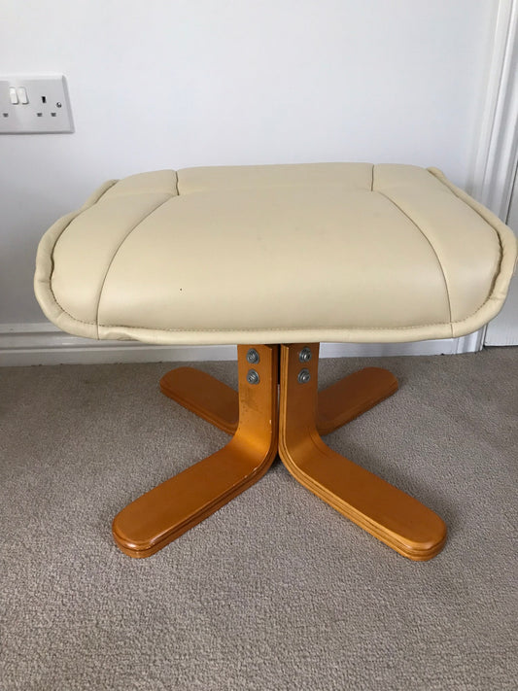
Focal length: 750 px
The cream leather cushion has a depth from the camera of 820 millimetres.
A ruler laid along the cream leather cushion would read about 530 millimetres.
